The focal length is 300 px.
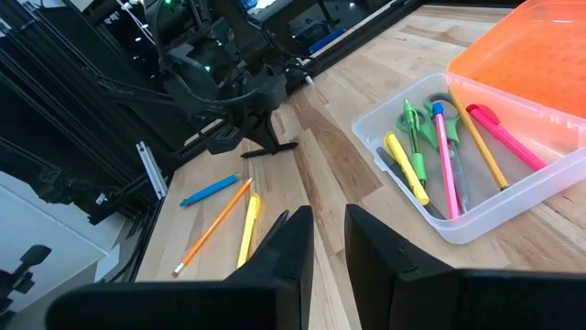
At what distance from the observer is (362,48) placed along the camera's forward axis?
2.235 ft

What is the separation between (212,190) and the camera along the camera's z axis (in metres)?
0.54

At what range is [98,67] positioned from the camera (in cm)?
253.5

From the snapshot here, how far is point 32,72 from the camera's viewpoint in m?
2.28

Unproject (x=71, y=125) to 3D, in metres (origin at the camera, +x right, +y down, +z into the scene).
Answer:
(-1.962, -0.351, 2.536)

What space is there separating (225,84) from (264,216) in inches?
7.28

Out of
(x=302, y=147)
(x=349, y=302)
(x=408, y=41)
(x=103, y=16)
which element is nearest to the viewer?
(x=349, y=302)

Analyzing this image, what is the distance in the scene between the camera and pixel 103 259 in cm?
299.7

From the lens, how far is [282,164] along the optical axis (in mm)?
487

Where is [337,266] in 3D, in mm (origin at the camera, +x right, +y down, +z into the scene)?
(38, 96, 284)

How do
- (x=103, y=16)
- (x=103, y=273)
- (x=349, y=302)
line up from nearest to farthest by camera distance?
1. (x=349, y=302)
2. (x=103, y=273)
3. (x=103, y=16)

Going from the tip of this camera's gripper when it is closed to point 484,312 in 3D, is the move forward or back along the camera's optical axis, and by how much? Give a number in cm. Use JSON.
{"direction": "back", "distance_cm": 7.3}

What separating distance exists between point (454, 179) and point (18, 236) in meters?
3.65

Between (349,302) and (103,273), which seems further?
(103,273)

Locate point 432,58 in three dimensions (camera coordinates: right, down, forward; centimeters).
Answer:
(21.7, -17.3, 47.4)

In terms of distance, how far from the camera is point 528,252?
205 mm

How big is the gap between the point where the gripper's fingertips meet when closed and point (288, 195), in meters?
0.30

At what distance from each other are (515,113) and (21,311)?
441.1 cm

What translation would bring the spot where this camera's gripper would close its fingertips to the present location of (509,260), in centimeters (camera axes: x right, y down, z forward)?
(13.9, 4.9, 9.8)

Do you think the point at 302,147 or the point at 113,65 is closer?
the point at 302,147

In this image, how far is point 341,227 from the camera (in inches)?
12.48

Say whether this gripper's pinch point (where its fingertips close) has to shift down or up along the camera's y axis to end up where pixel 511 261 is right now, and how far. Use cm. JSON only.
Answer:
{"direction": "down", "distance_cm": 4.9}

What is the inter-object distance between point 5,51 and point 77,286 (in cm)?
215.5

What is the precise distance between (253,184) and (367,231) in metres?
0.42

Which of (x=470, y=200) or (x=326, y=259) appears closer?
(x=470, y=200)

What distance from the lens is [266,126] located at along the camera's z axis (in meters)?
0.49

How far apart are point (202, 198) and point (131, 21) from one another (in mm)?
3563
